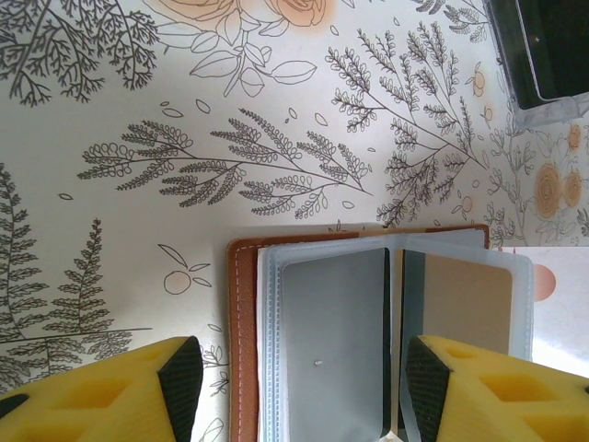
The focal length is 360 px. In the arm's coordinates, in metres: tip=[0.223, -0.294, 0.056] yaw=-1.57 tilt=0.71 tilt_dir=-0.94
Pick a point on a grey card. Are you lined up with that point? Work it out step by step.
Grey card: pixel (331, 341)
Spot straight below the gripper: (245, 318)
Offset right in the picture ≈ 0.035 m
Offset up in the picture ≈ -0.015 m
Picture right, in the arm's axes = (cos(yaw), sin(yaw)) = (cos(-1.57), sin(-1.57)) = (0.001, -1.000)
Picture up, in the arm's axes = (-sin(yaw), cos(yaw)) = (1.000, 0.001)
Move = offset right · picture right + offset up · picture up = 0.035 · (0.001, -1.000) + (-0.015) · (1.000, 0.001) = (-0.015, -0.035) m
Target = tip + move = (0.223, -0.294) + (-0.015, -0.035) = (0.208, -0.329) m
Distance to move = √((-0.015)² + (-0.035)²) = 0.038 m
Lined up (within 0.02 m)? 0.038 ≥ 0.02, so no
